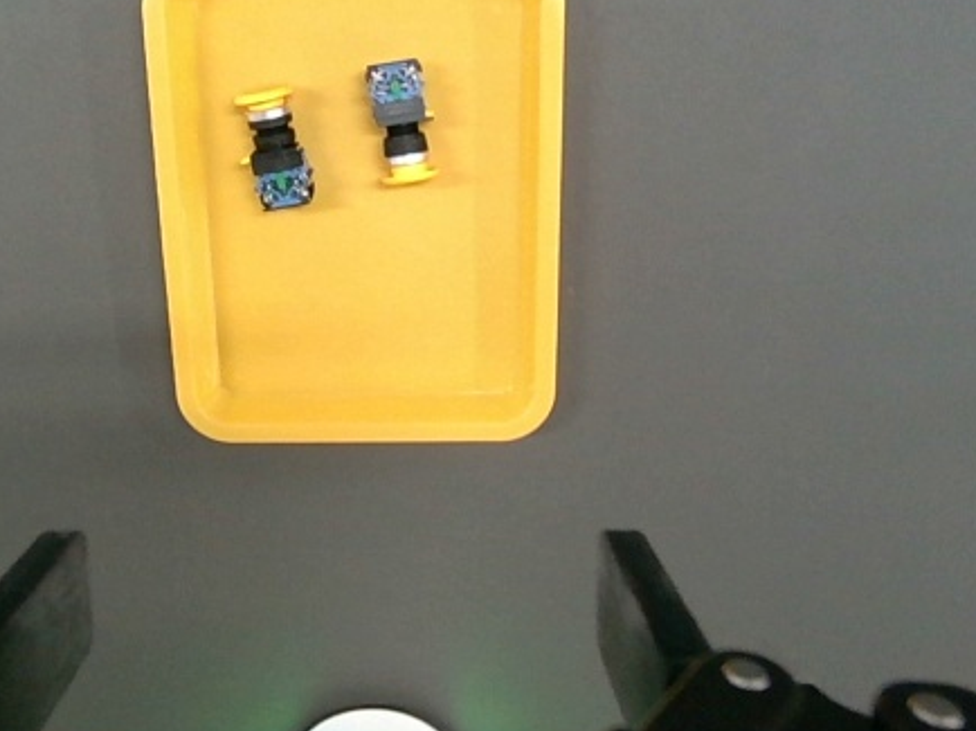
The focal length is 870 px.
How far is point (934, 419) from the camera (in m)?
0.623
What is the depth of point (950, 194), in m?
0.583
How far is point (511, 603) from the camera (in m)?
0.673
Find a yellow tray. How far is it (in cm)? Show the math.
Position in the image: (358, 417)
Edge pixels: (158, 193), (561, 193)
Size in the image = 561 − 158 = 403 px
Physical size ≈ 26.4 cm
Depth = focal length × physical size / size in the image = 870 × 26.4 / 403 = 57.0 cm
